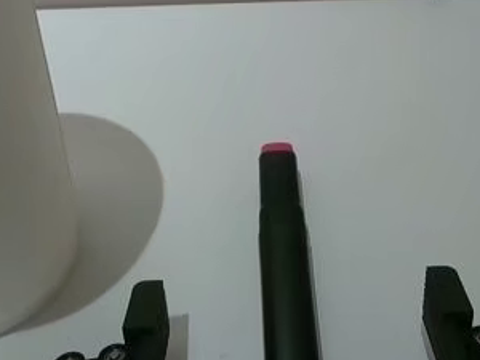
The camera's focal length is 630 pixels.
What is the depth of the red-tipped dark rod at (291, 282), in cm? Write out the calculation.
Physical span: about 1.5 cm
Edges: (261, 284), (312, 281)
Apparent span = sqrt((312 - 261)^2 + (284 - 281)^2) = 51 px
Distance from the camera = focal length * physical span / apparent span = 630 * 1.5 / 51 = 18.5 cm
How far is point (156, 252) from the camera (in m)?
0.218
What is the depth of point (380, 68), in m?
0.275
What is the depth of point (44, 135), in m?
0.163
